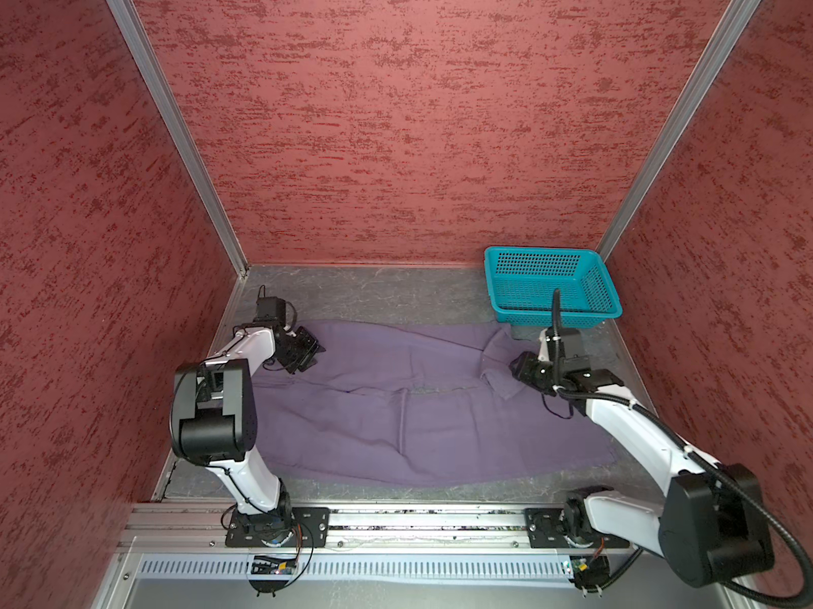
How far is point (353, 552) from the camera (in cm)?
73.1
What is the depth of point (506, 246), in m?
1.206
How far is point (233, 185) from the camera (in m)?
1.041
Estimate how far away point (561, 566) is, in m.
0.718
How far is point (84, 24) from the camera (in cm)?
65.0
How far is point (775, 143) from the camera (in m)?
0.672
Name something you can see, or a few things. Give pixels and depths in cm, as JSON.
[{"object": "aluminium front rail", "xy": [150, 527], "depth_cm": 76.4}, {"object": "right connector board", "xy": [593, 571], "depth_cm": 71.6}, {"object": "white slotted cable duct", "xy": [147, 567], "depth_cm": 71.5}]
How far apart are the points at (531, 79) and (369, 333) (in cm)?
74.0
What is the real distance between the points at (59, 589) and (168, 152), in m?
0.889
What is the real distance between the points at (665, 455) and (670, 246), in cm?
66.3
